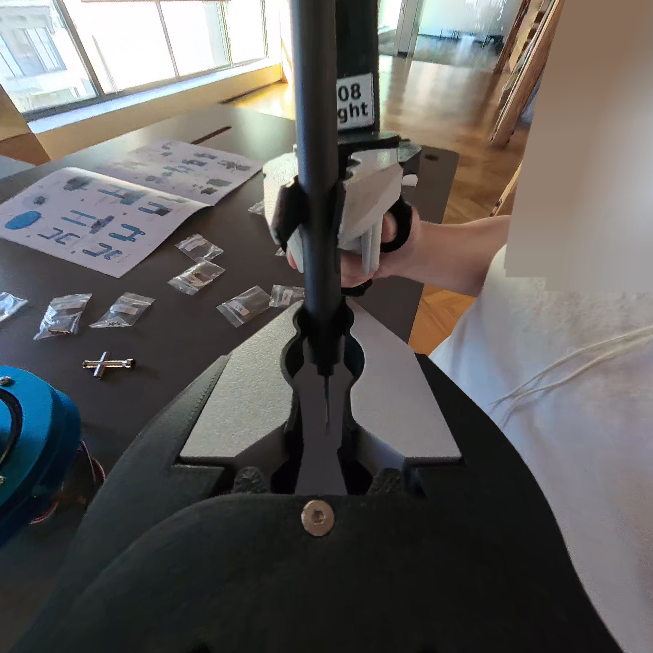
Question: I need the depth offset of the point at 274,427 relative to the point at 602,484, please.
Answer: -6.8 cm

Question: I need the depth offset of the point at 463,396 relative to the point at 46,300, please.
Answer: -24.5 cm

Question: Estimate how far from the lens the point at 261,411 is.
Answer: 7.5 cm

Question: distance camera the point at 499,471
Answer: 6.1 cm

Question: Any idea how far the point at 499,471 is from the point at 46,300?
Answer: 45.8 cm

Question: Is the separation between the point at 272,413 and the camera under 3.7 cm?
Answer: nope

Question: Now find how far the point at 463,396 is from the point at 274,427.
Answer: 5.4 cm

